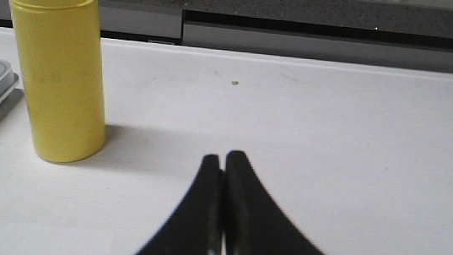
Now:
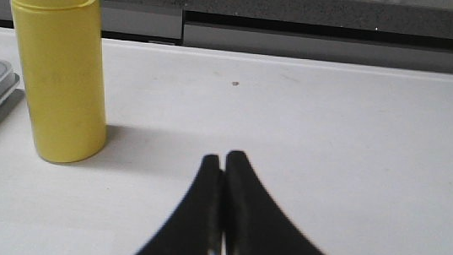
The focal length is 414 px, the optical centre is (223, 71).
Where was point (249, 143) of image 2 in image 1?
[249, 143]
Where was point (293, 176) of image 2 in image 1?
[294, 175]
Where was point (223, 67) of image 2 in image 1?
[222, 66]
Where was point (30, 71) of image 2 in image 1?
[29, 70]
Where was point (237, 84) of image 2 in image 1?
[237, 83]
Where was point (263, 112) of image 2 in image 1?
[263, 112]
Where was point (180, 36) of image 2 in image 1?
[179, 36]
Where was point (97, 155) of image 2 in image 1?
[96, 155]
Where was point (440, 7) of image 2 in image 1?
[440, 6]
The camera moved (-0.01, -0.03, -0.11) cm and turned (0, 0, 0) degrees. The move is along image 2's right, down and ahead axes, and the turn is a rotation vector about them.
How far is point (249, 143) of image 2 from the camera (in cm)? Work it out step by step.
In image 1: (249, 143)
Lens distortion: small
Without the rotation = (249, 143) rotated by (0, 0, 0) degrees = (249, 143)
Disparity in x = 249 - 249 = 0 px, too small to triangulate
Estimated depth ≈ 41.5 cm
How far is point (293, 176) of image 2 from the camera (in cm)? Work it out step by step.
In image 1: (294, 175)
Lens distortion: small
Without the rotation = (294, 175) rotated by (0, 0, 0) degrees = (294, 175)
Disparity in x = 294 - 293 = 1 px, too small to triangulate
Estimated depth ≈ 37.7 cm
